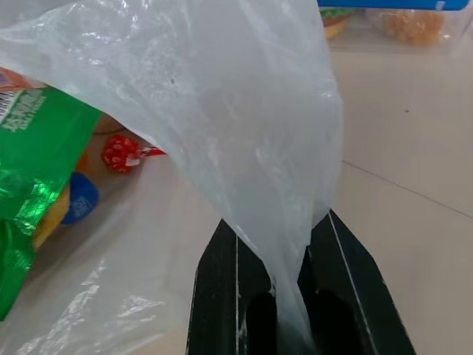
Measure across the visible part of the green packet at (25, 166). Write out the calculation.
Physical size ≈ 8.9 cm
Endpoints: (25, 91), (25, 276)
Apparent size = 276 − 91 = 185 px
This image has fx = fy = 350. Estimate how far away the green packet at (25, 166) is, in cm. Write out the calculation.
Depth = focal length × physical size ÷ apparent size = 350 × 8.9 ÷ 185 = 16.8 cm
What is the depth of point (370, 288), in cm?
6.0
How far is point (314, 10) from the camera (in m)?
0.12
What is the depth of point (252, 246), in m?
0.07
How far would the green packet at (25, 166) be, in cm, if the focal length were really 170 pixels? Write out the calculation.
Depth = focal length × physical size ÷ apparent size = 170 × 8.9 ÷ 185 = 8.2 cm
